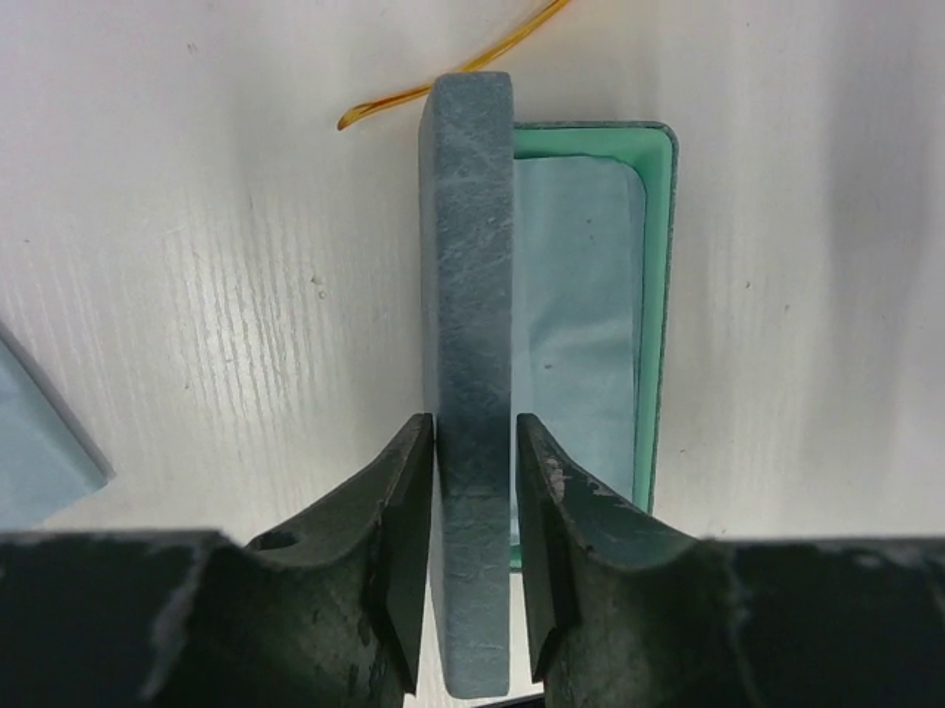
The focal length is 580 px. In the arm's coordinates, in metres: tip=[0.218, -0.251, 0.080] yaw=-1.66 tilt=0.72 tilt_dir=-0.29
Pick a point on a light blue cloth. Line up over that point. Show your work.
Light blue cloth: at (579, 205)
Spot straight below the gripper: (472, 427)
Error right in the image: about 0.050 m
Error up in the image: about 0.061 m
Image right, in the arm's axes = (cos(yaw), sin(yaw)) = (cos(-1.66), sin(-1.66)) = (-0.089, -0.996)
Image up, in the arm's axes = (-sin(yaw), cos(yaw)) = (0.996, -0.089)
Move = error right * image right + error up * image up = 0.050 * (-0.089, -0.996) + 0.061 * (0.996, -0.089) = (0.056, -0.055) m
Target = tip + move = (0.218, -0.251) + (0.056, -0.055) = (0.274, -0.306) m
Length of the move = sqrt(0.056^2 + (-0.055)^2) = 0.078 m
Already lined up (within 0.02 m)? 0.078 >= 0.02, so no
